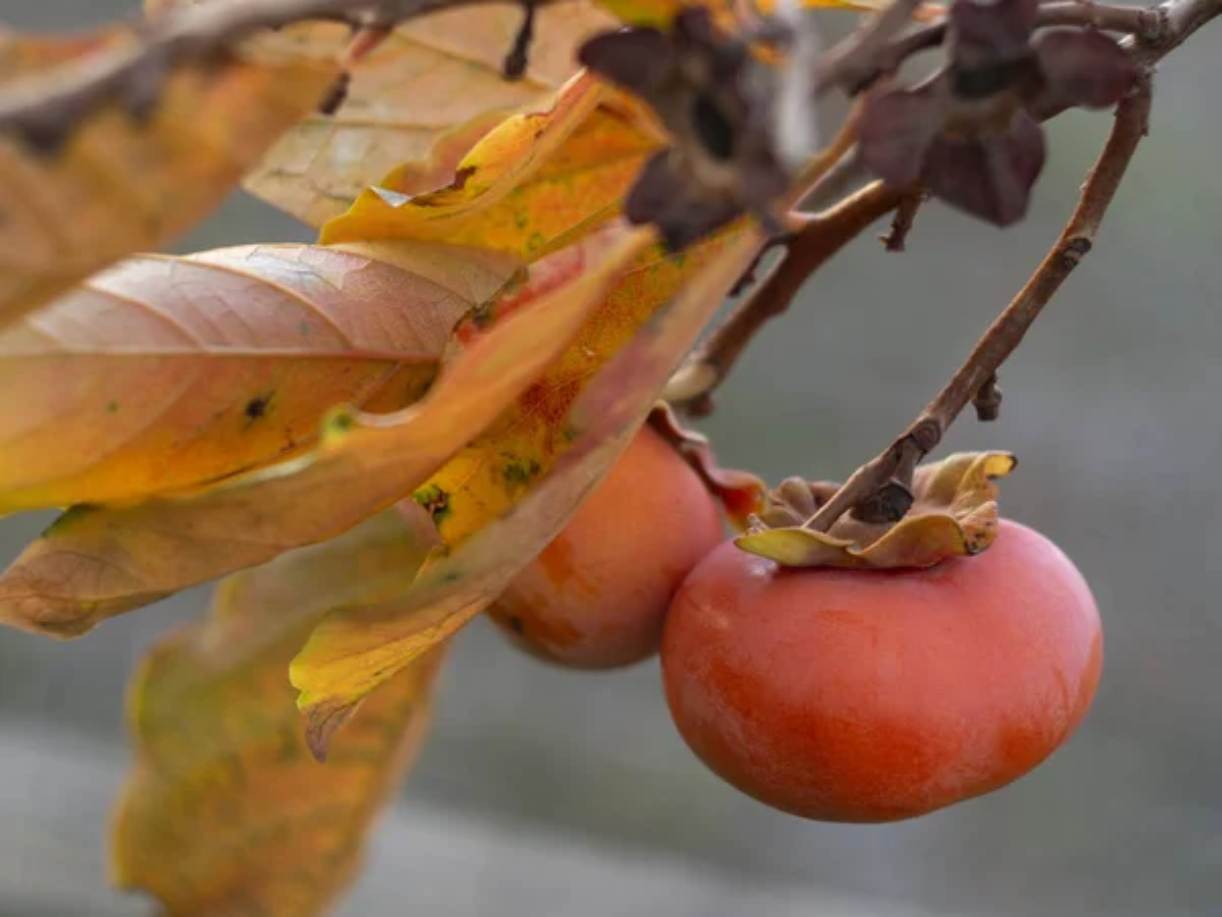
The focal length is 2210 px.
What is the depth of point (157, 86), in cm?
25.5
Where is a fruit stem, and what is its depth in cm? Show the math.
Location: (996, 341)
Opposite edges: (829, 528), (1147, 76)
Apparent size = √((1147 - 829)² + (528 - 76)²) = 553 px
Actual size ≈ 9.4 cm
Distance from the camera = focal length · actual size / apparent size = 2210 · 9.4 / 553 = 37.6 cm
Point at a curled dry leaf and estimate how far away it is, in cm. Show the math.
Location: (522, 522)
Opposite edges: (310, 742), (758, 233)
Apparent size = √((758 - 310)² + (742 - 233)²) = 678 px
Actual size ≈ 9.6 cm
Distance from the camera = focal length · actual size / apparent size = 2210 · 9.6 / 678 = 31.3 cm
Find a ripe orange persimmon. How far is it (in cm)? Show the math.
Location: (882, 677)
Opposite edges: (667, 693), (1098, 657)
Apparent size = √((1098 - 667)² + (693 - 657)²) = 433 px
Actual size ≈ 7.2 cm
Distance from the camera = focal length · actual size / apparent size = 2210 · 7.2 / 433 = 36.7 cm
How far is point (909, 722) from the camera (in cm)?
36.1
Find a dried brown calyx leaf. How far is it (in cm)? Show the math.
Location: (884, 543)
Opposite edges: (738, 545), (996, 500)
Apparent size = √((996 - 738)² + (545 - 500)²) = 262 px
Actual size ≈ 4.5 cm
Distance from the camera = focal length · actual size / apparent size = 2210 · 4.5 / 262 = 38.0 cm
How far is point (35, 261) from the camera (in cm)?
26.1
